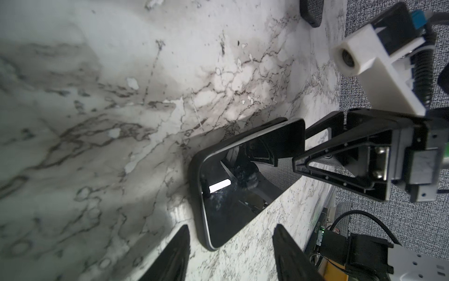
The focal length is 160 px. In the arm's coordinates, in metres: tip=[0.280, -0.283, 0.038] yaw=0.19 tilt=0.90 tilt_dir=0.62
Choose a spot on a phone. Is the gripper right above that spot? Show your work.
Phone: at (236, 182)
Where the gripper would land: (206, 221)
Gap right in the image ~ 0.027 m
Gap up in the image ~ 0.019 m
Image right, in the arm's axes = (cos(yaw), sin(yaw)) = (cos(0.19), sin(0.19)) = (0.982, 0.189)
Image up, in the arm's axes = (-sin(yaw), cos(yaw)) = (-0.189, 0.982)
Move = gap right * image right + gap up * image up = 0.027 * (0.982, 0.189) + 0.019 * (-0.189, 0.982) = (0.023, 0.024) m
New position = tip + move = (0.280, -0.283) + (0.023, 0.024) = (0.303, -0.259) m
Distance to move = sqrt(0.023**2 + 0.024**2) = 0.033 m
Lined up (within 0.02 m)? 0.033 >= 0.02, so no
